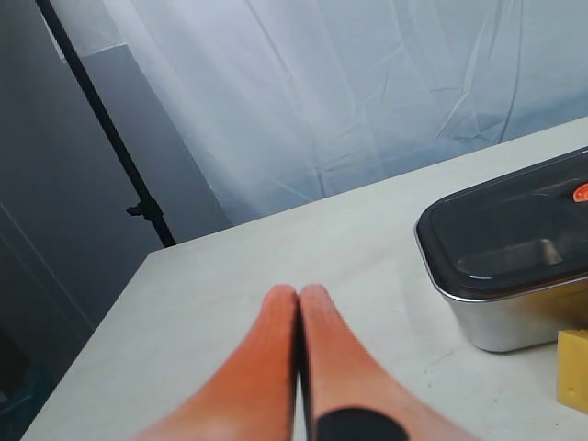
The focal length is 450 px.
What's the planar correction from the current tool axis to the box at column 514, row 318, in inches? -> right 6 in; down 5 in
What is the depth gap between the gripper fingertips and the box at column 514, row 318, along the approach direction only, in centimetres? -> about 17 cm
